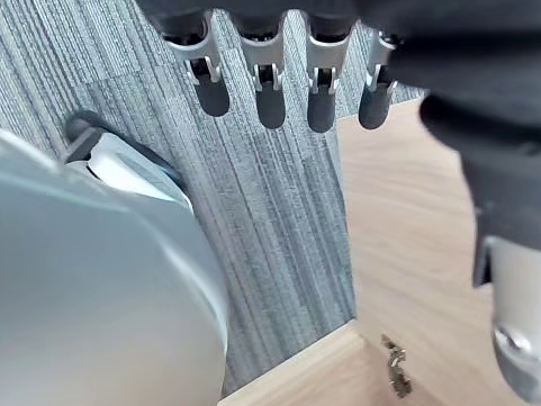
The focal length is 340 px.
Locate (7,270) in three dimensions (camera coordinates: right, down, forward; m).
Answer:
(-0.092, 0.023, 0.132)

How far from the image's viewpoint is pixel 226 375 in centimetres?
65.2

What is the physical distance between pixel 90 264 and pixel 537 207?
0.174 meters

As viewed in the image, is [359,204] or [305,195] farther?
[305,195]

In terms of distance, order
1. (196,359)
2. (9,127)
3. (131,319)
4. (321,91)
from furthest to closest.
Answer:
(9,127) → (196,359) → (131,319) → (321,91)

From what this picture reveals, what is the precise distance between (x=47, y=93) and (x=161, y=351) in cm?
49.0

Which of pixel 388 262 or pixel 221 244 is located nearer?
pixel 388 262

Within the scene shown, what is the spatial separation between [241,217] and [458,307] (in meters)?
0.374

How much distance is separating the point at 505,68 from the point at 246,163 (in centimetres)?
58.7

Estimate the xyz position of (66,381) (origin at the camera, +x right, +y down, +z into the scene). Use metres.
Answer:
(-0.073, 0.064, 0.136)

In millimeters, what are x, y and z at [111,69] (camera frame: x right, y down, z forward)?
(-238, -205, 542)

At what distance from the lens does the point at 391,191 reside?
481 millimetres

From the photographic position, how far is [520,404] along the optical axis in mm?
351

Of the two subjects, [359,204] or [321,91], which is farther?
[359,204]

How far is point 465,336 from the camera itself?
407 millimetres

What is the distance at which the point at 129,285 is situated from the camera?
18.3cm

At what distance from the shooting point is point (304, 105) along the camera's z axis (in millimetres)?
636

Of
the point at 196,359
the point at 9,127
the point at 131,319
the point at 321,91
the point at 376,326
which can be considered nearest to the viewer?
the point at 321,91

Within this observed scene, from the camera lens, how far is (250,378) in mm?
665

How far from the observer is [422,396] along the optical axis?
0.523m

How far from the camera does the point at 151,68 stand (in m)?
0.556

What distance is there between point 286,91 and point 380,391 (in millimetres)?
603

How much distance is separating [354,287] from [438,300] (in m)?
0.226
